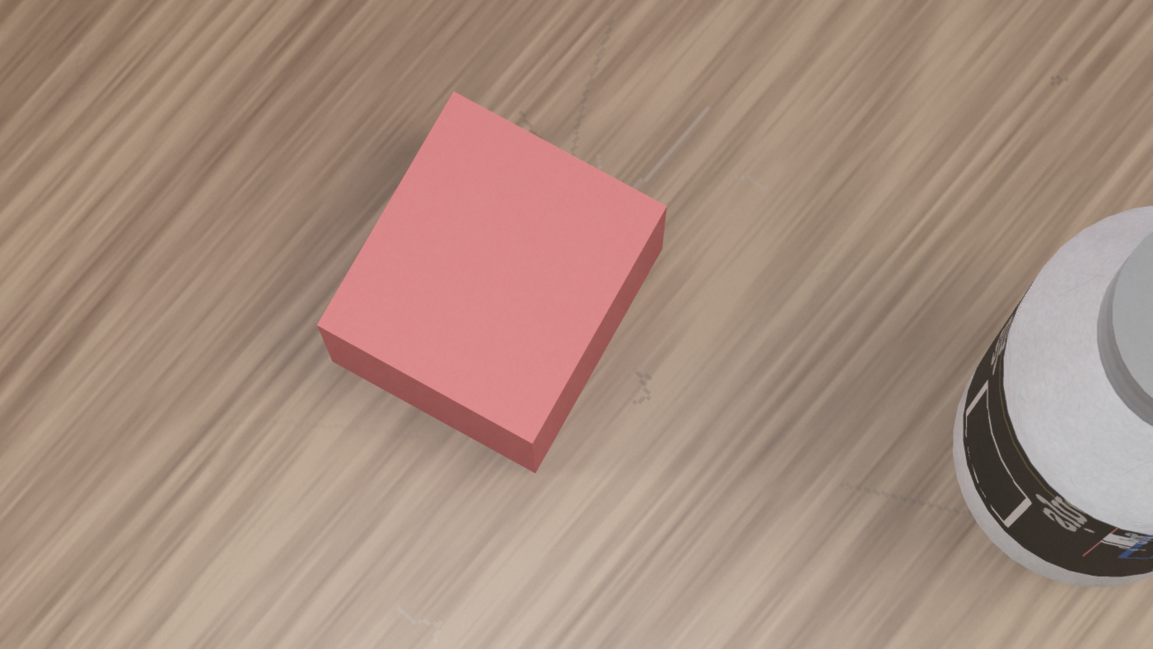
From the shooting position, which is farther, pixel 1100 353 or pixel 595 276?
pixel 595 276

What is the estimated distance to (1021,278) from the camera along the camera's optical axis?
53.3cm

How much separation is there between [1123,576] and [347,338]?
0.436ft

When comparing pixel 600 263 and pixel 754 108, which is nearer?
pixel 600 263

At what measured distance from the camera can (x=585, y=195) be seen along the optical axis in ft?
1.653

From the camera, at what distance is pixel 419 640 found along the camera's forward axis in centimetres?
52.1

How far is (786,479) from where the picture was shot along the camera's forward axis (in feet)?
1.726

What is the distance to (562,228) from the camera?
0.503m

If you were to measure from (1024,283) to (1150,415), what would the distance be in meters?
0.109

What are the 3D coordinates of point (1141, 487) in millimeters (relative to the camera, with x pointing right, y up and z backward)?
(81, -23, -442)

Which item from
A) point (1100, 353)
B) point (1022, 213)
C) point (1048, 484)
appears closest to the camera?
point (1100, 353)

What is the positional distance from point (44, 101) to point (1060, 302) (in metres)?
0.191

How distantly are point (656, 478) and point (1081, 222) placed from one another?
0.282 feet

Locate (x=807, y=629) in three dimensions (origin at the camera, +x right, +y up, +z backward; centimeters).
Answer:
(3.9, -5.1, -52.1)

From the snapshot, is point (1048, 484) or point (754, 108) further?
point (754, 108)

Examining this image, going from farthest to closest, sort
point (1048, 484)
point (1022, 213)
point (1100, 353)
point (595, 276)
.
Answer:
1. point (1022, 213)
2. point (595, 276)
3. point (1048, 484)
4. point (1100, 353)

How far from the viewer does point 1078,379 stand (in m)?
0.439

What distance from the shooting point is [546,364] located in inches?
19.62

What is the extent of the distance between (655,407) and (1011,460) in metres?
0.077

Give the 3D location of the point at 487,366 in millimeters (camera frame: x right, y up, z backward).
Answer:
(-14, -7, -498)

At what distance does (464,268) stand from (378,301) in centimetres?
1.5

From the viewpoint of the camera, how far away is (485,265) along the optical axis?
50.2cm

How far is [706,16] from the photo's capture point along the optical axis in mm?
542
